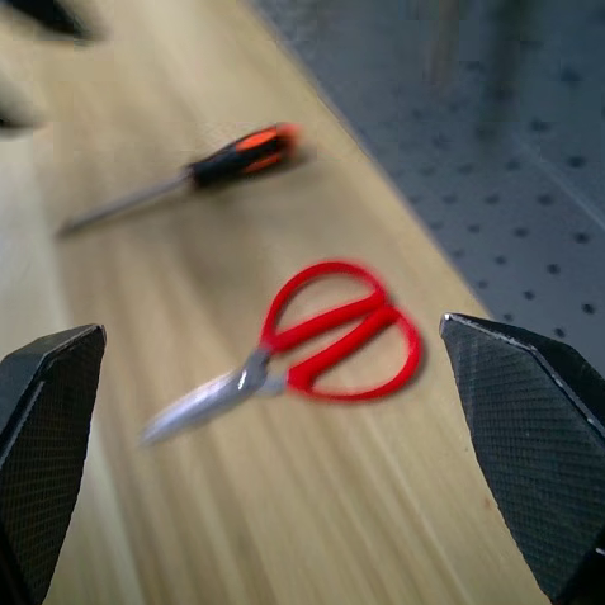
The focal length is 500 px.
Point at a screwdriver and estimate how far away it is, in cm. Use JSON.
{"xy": [265, 149], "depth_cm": 35.7}
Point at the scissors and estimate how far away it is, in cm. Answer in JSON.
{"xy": [226, 392], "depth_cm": 27.9}
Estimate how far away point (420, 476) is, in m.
0.25
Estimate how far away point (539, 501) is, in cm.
7.2
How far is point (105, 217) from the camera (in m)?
0.35
